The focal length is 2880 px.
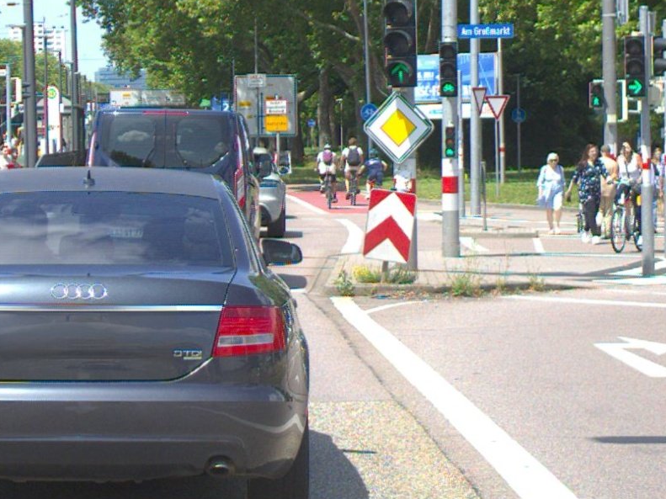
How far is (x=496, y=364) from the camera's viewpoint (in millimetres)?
20527

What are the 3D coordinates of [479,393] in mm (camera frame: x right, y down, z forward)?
(908, 886, 17955)

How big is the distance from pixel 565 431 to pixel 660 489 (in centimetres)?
265

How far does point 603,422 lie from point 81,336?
19.8 ft

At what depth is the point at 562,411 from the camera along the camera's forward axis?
55.1ft

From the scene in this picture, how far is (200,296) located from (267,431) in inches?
22.0

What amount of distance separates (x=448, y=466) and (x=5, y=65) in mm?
55959

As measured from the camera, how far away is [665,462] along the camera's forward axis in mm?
14188

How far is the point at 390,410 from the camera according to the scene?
16742 mm

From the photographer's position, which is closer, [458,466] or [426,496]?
[426,496]

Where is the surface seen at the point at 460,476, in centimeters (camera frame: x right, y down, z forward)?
(59, 104, 1337)

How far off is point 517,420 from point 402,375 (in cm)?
331

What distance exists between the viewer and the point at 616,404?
17433 mm

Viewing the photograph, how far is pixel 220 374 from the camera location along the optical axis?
10715mm

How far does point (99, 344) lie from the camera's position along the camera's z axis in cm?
1073

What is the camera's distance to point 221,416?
10.7m

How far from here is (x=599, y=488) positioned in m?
13.0

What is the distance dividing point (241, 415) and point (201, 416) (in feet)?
0.48

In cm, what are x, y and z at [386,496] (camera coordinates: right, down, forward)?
(24, 107, 1271)
